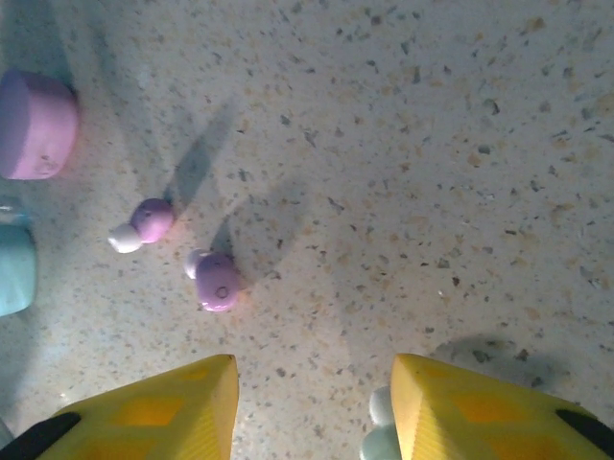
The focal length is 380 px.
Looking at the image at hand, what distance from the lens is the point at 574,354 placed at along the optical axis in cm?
8.9

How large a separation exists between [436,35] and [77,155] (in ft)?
0.62

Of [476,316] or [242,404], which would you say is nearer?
[476,316]

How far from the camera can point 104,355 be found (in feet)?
0.68

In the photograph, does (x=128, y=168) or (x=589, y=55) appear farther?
(x=128, y=168)

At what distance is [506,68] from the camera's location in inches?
3.57

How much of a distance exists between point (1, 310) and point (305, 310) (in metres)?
0.22

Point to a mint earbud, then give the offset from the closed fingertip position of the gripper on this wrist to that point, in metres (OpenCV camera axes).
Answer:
(382,433), offset (0.022, 0.028, 0.024)

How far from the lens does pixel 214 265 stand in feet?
0.45

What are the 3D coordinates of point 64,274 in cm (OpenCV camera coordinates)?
(-14.6, 2.4, 22.3)

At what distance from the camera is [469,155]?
9.7 cm

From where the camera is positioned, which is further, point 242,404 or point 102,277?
point 102,277

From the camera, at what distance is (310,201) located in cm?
12.5

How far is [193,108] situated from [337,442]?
0.446 feet

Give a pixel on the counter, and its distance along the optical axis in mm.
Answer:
[432, 144], 102 mm

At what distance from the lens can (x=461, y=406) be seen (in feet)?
0.22

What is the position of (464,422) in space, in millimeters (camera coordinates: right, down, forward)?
(25, 31, 61)

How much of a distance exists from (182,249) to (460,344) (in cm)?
11.5

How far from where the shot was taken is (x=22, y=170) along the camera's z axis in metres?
0.19
